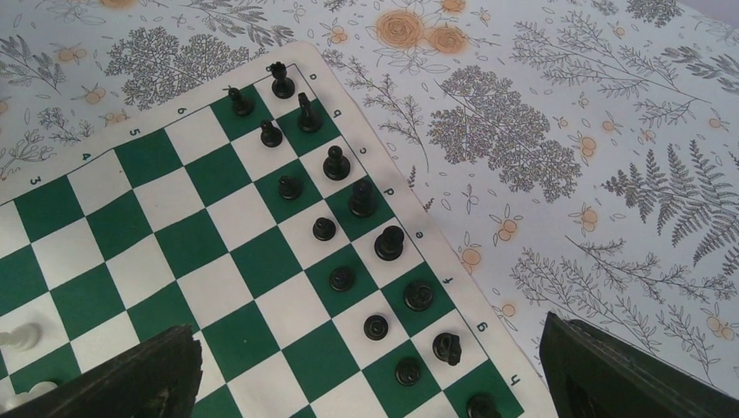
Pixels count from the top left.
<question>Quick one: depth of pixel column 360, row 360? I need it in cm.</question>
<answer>23.7 cm.</answer>
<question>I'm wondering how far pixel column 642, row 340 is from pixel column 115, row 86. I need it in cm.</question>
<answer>42.5 cm.</answer>
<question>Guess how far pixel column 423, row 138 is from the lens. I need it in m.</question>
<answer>0.285 m.</answer>
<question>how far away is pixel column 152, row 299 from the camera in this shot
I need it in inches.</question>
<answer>9.6 in.</answer>
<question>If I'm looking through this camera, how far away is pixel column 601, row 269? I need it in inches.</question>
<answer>10.3 in.</answer>
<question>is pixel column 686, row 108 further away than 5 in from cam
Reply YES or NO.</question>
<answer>YES.</answer>
